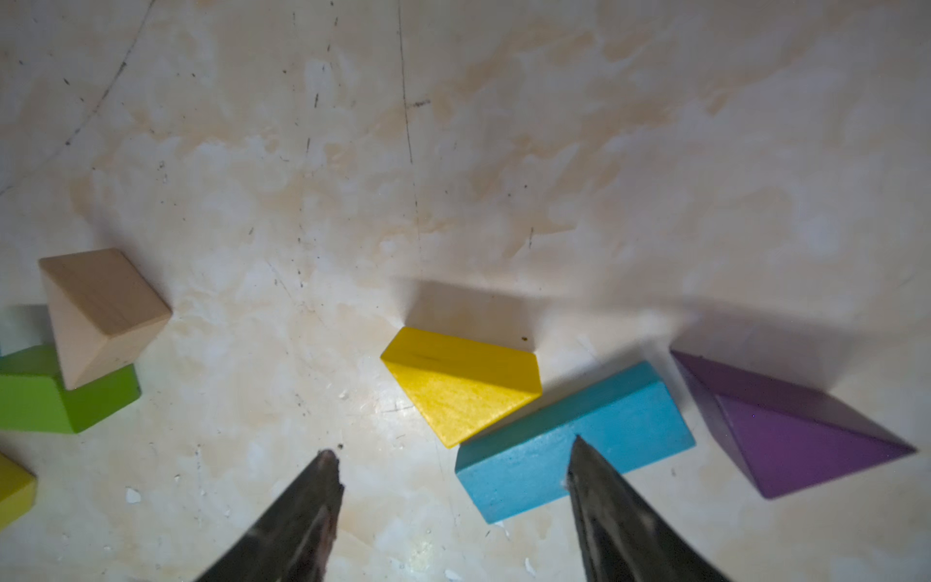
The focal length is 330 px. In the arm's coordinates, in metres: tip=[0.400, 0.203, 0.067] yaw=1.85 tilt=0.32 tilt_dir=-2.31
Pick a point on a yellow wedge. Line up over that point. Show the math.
Yellow wedge: pixel (464, 389)
Spot straight below the gripper: (469, 420)
Gap right in the picture ≈ -0.002 m
Gap up in the picture ≈ 0.011 m
Picture right, in the arm's axes = (cos(yaw), sin(yaw)) = (cos(1.85), sin(1.85)) = (-0.276, 0.961)
Picture up, in the arm's axes = (-sin(yaw), cos(yaw)) = (-0.961, -0.276)
Move = gap right × picture right + gap up × picture up = -0.002 × (-0.276, 0.961) + 0.011 × (-0.961, -0.276) = (-0.010, -0.005) m
Goal = tip + move = (0.400, 0.203) + (-0.010, -0.005) = (0.390, 0.198) m
Length of the move = √((-0.010)² + (-0.005)²) = 0.011 m
Lined up before moving (within 0.02 m)? 0.011 < 0.02, so yes
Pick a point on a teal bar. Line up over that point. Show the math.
Teal bar: pixel (629, 418)
Spot straight below the gripper: (469, 420)
Gap right in the picture ≈ 0.059 m
Gap up in the picture ≈ -0.002 m
Picture right, in the arm's axes = (cos(yaw), sin(yaw)) = (cos(1.85), sin(1.85)) = (-0.276, 0.961)
Picture up, in the arm's axes = (-sin(yaw), cos(yaw)) = (-0.961, -0.276)
Move = gap right × picture right + gap up × picture up = 0.059 × (-0.276, 0.961) + (-0.002) × (-0.961, -0.276) = (-0.014, 0.057) m
Goal = tip + move = (0.400, 0.203) + (-0.014, 0.057) = (0.386, 0.260) m
Length of the move = √((-0.014)² + 0.057²) = 0.059 m
Lined up before moving (within 0.02 m)? 0.059 ≥ 0.02, so no
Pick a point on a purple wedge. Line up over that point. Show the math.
Purple wedge: pixel (796, 442)
Spot straight below the gripper: (469, 420)
Gap right in the picture ≈ 0.104 m
Gap up in the picture ≈ 0.001 m
Picture right, in the arm's axes = (cos(yaw), sin(yaw)) = (cos(1.85), sin(1.85)) = (-0.276, 0.961)
Picture up, in the arm's axes = (-sin(yaw), cos(yaw)) = (-0.961, -0.276)
Move = gap right × picture right + gap up × picture up = 0.104 × (-0.276, 0.961) + 0.001 × (-0.961, -0.276) = (-0.030, 0.100) m
Goal = tip + move = (0.400, 0.203) + (-0.030, 0.100) = (0.370, 0.303) m
Length of the move = √((-0.030)² + 0.100²) = 0.104 m
Lined up before moving (within 0.02 m)? 0.104 ≥ 0.02, so no
